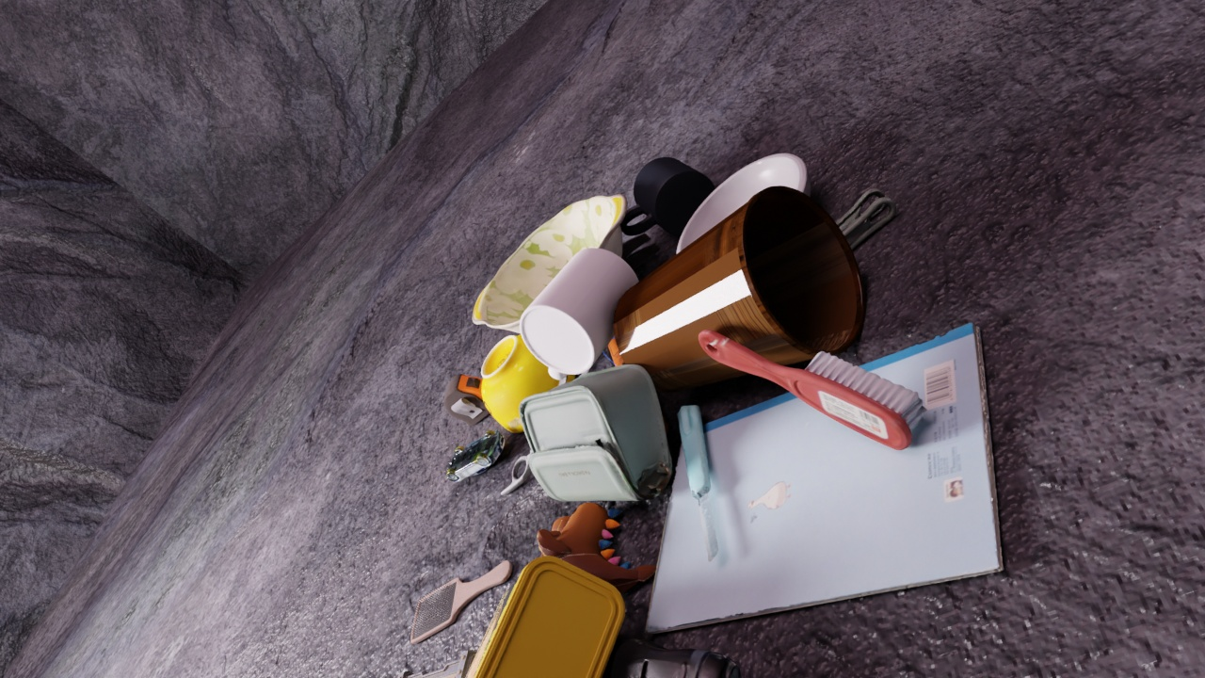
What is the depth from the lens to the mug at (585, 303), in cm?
77.4
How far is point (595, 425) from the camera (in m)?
0.691
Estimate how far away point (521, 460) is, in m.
0.854
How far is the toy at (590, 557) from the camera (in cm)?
68.5
